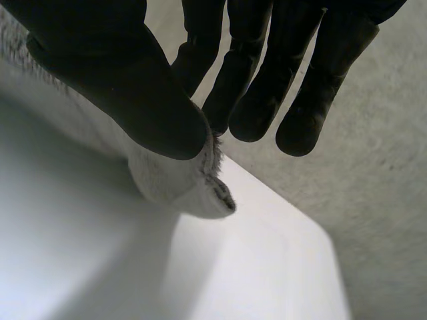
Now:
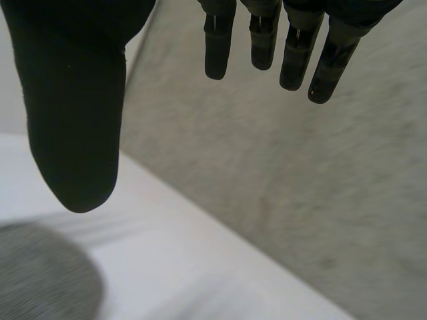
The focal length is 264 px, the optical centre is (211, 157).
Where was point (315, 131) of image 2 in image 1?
out of view
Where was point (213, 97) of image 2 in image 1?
out of view
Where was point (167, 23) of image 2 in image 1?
out of view
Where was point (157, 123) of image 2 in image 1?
out of view
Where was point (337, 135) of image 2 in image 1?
out of view
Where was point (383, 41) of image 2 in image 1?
out of view
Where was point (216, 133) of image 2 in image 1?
out of view
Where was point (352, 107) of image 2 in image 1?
out of view
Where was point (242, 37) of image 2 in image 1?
out of view
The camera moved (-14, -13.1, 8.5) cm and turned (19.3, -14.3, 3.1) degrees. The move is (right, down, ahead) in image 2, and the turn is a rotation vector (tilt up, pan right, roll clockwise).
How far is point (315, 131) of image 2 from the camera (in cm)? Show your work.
In image 1: out of view, so can't triangulate
Depth ≈ 60.0 cm
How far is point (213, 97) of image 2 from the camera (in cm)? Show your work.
In image 1: out of view, so can't triangulate
Depth ≈ 73.7 cm
